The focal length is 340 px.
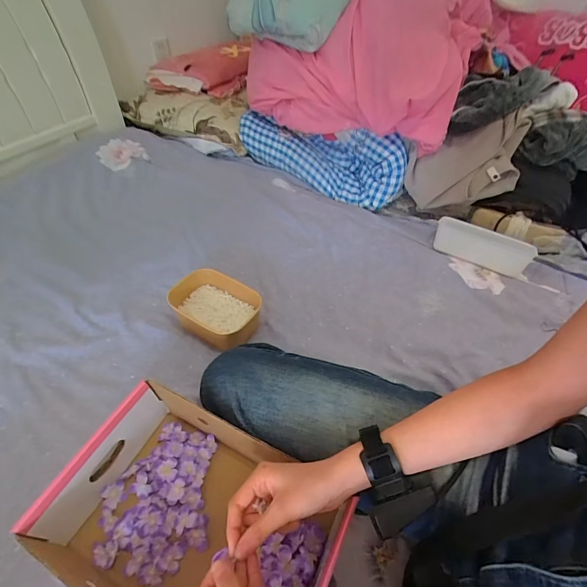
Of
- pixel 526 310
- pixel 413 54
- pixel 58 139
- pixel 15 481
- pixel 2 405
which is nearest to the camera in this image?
pixel 15 481

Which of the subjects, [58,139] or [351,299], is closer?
[351,299]

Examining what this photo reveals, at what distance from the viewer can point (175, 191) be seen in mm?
979

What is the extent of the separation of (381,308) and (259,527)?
46.9 centimetres

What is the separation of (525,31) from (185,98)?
1192 mm

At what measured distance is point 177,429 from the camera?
0.521 metres

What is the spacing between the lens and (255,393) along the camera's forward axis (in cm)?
45.4

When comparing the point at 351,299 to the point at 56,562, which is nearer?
the point at 56,562

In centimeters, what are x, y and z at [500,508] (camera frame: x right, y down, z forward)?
(19.3, 20.1, 31.9)

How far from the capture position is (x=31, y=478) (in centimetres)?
48.7

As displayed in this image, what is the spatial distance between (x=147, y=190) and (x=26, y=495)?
2.469 ft

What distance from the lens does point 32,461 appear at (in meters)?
0.503

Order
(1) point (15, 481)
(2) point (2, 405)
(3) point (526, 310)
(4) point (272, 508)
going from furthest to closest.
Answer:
(3) point (526, 310) → (2) point (2, 405) → (1) point (15, 481) → (4) point (272, 508)

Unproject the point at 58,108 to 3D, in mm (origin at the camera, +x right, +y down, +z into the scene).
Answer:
(-703, -556, 1022)

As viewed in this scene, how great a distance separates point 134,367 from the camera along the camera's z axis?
0.609 metres

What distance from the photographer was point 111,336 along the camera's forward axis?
0.648 m

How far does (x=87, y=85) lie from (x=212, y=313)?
2.935 feet

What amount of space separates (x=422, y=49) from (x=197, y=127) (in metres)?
0.737

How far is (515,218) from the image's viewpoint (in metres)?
0.869

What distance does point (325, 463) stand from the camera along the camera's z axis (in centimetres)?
36.5

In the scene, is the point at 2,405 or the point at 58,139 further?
the point at 58,139

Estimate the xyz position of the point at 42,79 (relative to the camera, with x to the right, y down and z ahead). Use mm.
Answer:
(-692, -589, 942)

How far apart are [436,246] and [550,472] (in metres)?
0.593
